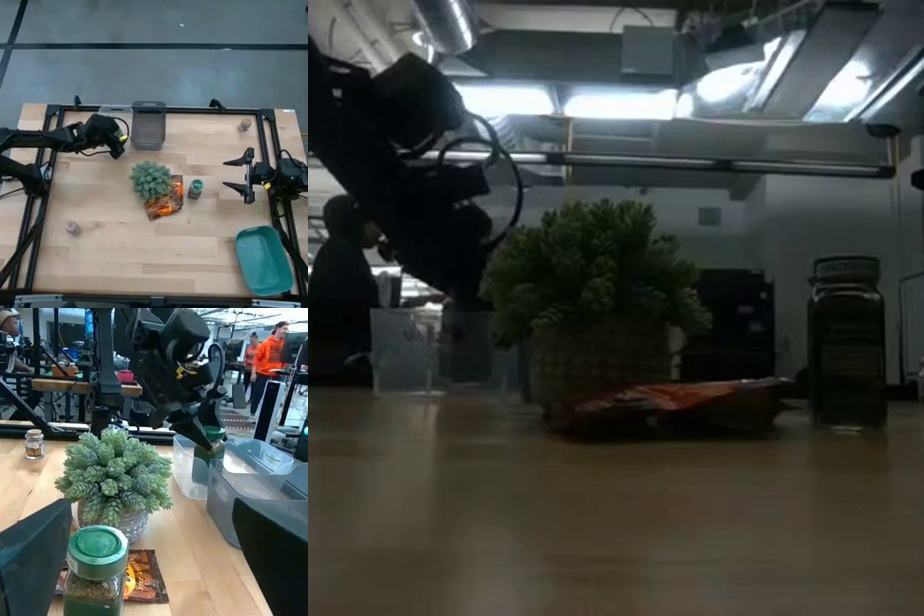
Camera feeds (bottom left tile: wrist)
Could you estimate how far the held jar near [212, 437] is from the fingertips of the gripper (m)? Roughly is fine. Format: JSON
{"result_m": 0.40}
